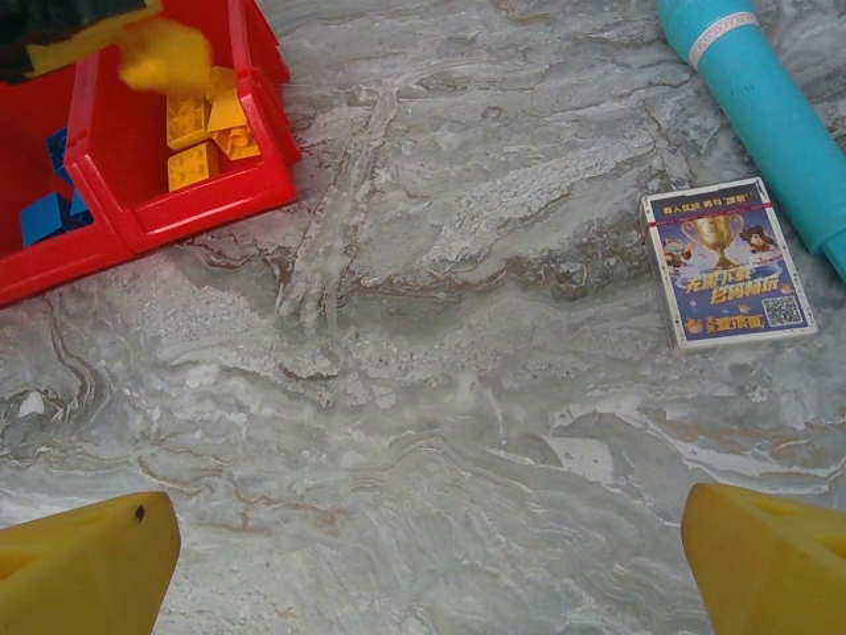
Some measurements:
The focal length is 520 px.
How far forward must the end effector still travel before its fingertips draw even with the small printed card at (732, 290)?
Roughly 6.4 inches.

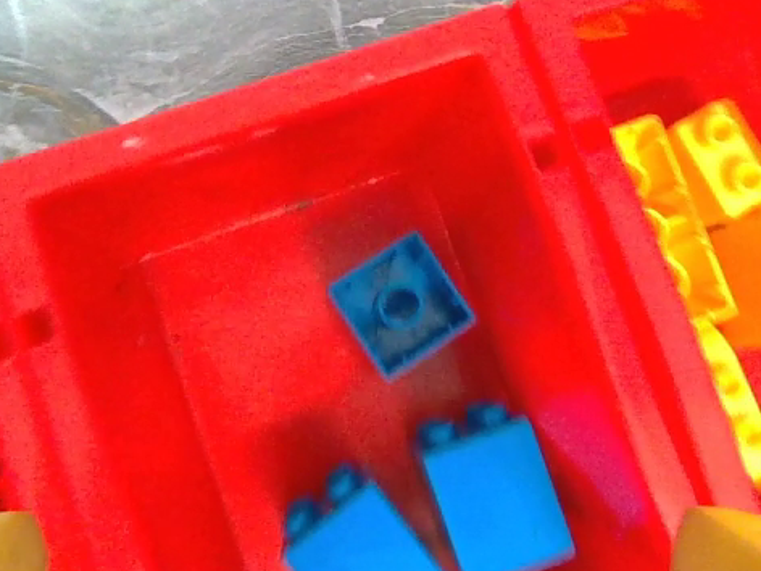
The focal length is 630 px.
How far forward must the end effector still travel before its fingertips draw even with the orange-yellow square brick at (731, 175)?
Roughly 4.4 inches.

